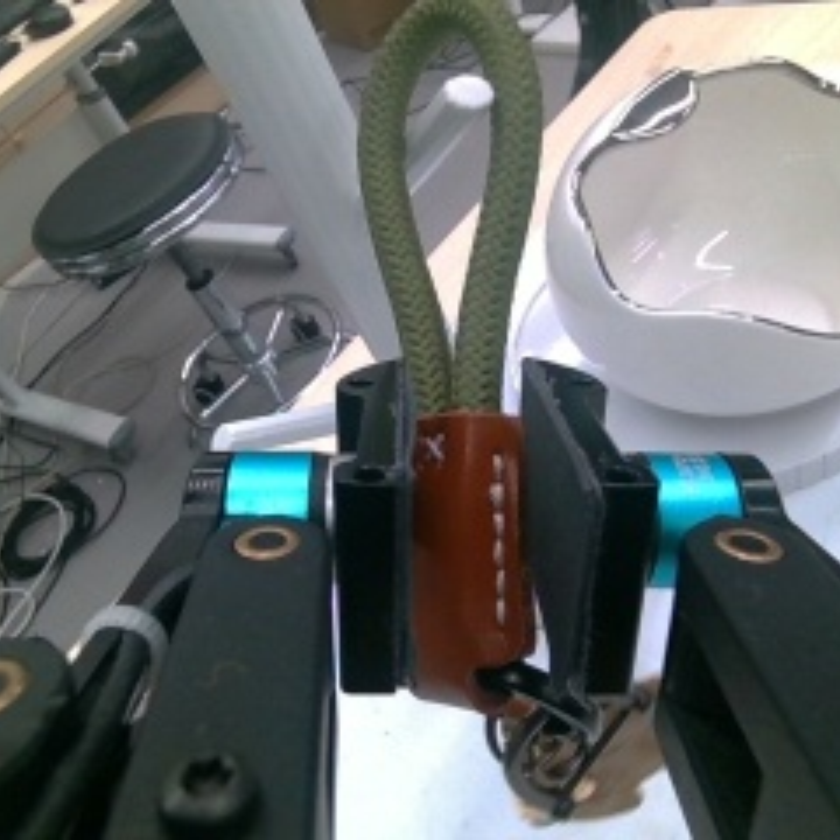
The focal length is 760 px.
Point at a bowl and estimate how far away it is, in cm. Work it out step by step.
Location: (747, 236)
Edges: (726, 68), (768, 412)
Apparent size = √((768 - 726)² + (412 - 68)²) = 347 px
Real size ≈ 12.9 cm
Depth = focal length × real size / apparent size = 760 × 12.9 / 347 = 28.3 cm
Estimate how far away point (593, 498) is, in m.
0.081
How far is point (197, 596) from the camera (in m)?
0.068
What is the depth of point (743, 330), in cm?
23.3
